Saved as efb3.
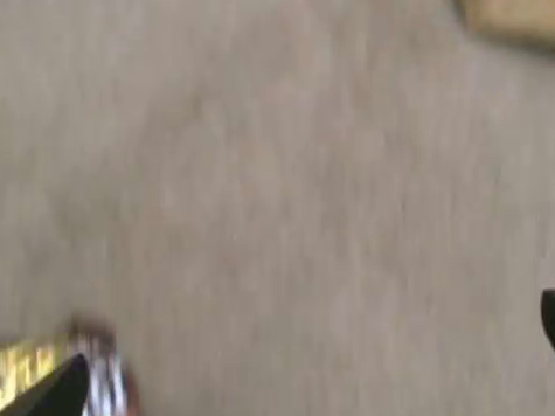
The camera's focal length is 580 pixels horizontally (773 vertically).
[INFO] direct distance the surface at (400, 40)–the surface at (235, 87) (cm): 11.1
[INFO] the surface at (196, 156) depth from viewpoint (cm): 28.0
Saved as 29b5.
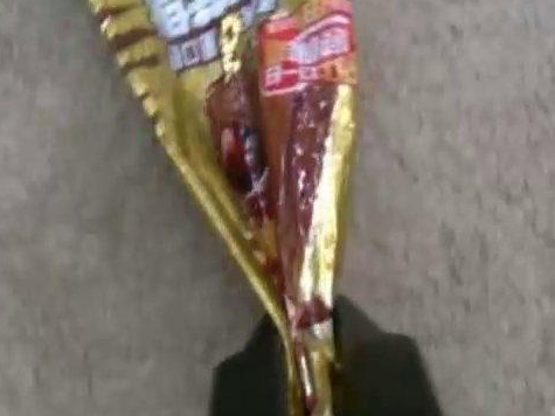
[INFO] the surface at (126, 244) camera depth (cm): 14.4
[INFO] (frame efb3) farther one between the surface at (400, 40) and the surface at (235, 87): surface at (400, 40)
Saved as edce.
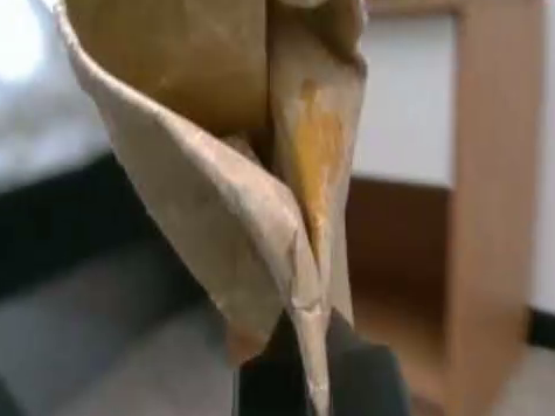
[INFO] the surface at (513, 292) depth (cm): 85.5
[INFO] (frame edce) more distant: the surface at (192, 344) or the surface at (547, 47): surface at (192, 344)
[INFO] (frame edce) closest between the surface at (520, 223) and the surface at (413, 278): surface at (520, 223)
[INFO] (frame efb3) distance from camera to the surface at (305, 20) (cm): 33.7
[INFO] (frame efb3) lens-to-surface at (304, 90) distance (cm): 31.5
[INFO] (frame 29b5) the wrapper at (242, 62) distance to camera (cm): 13.6
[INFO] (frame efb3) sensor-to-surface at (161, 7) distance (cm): 31.2
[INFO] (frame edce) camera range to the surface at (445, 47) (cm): 62.4
